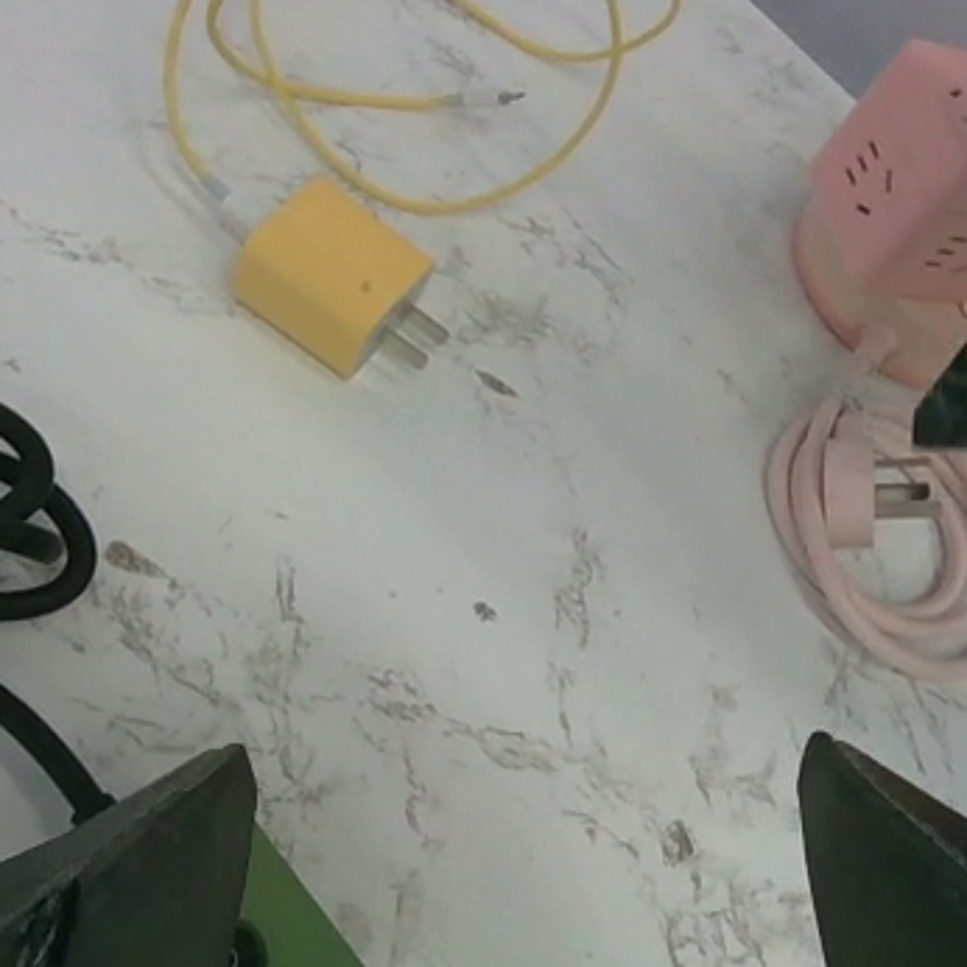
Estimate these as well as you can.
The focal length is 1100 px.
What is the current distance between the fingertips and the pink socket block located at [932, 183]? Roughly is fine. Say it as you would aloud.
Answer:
thirty centimetres
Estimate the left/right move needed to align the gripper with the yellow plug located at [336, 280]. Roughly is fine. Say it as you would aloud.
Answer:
left five centimetres
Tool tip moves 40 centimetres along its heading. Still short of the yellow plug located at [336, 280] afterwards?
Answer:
no
